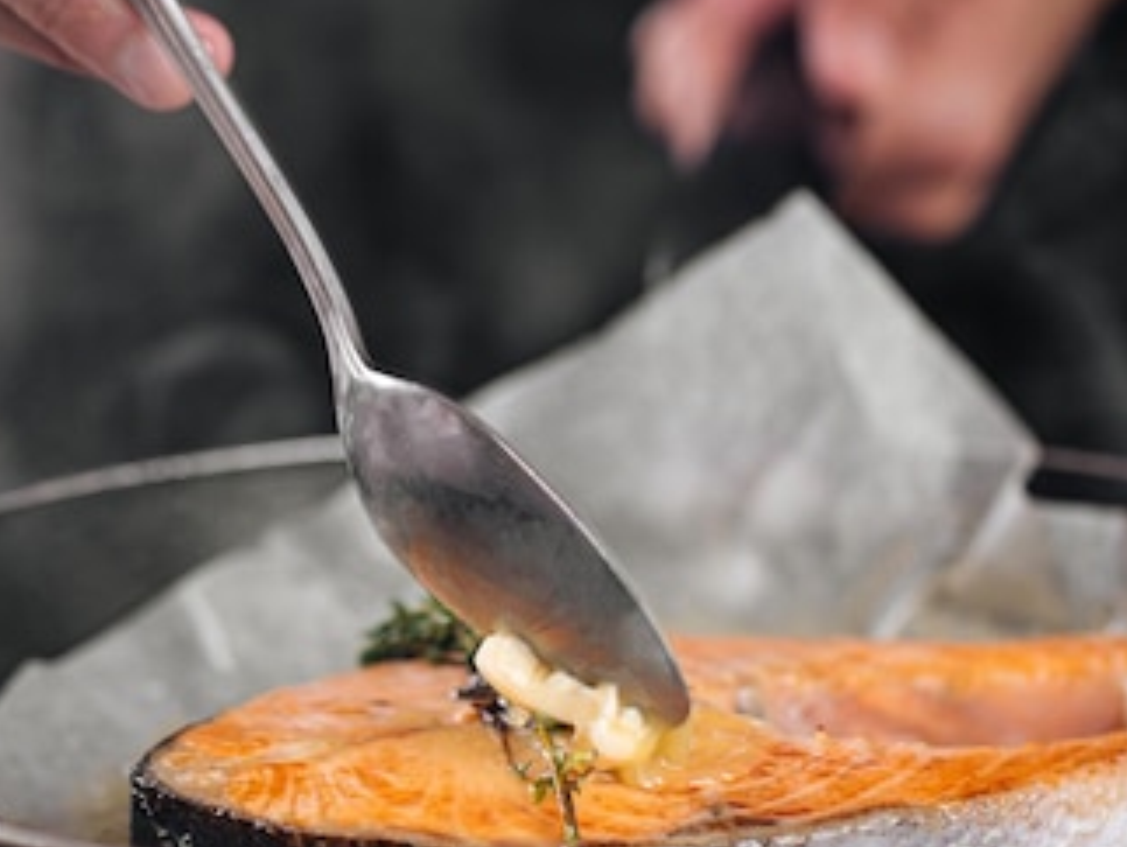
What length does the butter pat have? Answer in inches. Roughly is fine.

1 inch

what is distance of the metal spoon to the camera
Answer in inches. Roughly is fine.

23 inches

